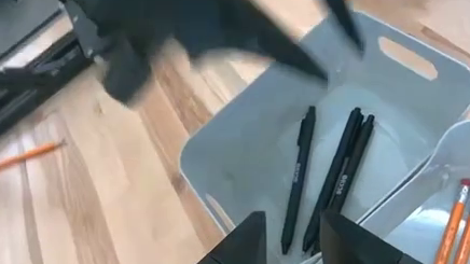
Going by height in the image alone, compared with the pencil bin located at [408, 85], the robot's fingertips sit lower.
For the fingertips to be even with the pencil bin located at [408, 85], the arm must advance 19.9 cm.
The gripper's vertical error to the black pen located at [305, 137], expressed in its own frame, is 3.8 cm down.
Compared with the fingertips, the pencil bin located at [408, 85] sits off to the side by 11.3 cm right.
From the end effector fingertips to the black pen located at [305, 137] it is 22.9 cm.
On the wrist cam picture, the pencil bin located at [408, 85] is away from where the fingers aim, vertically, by 1.4 cm up.
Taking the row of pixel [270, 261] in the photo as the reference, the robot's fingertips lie above it.
